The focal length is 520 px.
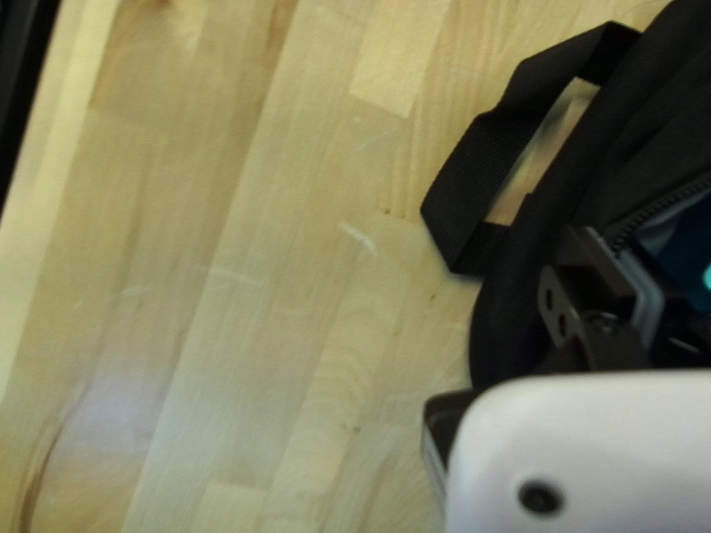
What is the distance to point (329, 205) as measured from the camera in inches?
8.64

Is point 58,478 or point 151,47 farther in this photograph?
point 58,478

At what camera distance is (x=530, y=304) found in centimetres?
21.9

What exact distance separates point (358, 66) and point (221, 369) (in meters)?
0.138

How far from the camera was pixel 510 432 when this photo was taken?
0.073 meters

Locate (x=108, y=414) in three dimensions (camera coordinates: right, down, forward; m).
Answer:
(-0.100, 0.060, 0.222)

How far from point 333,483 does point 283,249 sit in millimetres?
117

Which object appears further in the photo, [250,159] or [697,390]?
[250,159]

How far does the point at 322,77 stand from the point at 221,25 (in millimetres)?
40

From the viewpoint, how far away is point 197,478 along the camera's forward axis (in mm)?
237

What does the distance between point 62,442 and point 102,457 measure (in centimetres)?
1.6

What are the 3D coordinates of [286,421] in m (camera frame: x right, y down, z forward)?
(-0.031, 0.070, 0.239)

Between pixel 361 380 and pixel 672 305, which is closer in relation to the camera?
pixel 672 305

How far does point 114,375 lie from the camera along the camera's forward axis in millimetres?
218

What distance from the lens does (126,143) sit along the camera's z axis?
0.651ft

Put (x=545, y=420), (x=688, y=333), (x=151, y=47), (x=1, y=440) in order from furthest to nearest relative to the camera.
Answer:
(x=1, y=440) > (x=151, y=47) > (x=688, y=333) > (x=545, y=420)

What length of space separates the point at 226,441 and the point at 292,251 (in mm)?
90

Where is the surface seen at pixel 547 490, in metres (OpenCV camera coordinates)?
(0.025, 0.029, 0.066)

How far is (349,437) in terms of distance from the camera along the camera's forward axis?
248 millimetres

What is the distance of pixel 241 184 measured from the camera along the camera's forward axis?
8.27 inches

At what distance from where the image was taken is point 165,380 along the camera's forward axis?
0.732 feet

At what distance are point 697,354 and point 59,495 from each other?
9.45 inches

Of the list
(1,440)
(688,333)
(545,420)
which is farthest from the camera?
(1,440)
